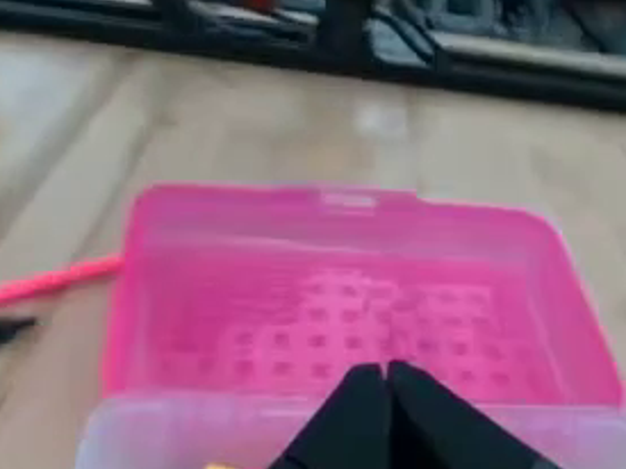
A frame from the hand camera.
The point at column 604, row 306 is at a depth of 0.408 meters.
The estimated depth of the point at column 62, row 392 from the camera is 0.302 meters.
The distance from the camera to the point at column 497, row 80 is 0.662 meters.
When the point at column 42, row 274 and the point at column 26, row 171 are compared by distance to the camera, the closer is the point at column 42, row 274.
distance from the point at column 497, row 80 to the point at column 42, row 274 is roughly 0.447 meters
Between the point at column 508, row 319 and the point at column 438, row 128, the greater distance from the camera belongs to the point at column 438, row 128.
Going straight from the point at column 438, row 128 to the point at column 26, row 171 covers 0.310 meters.
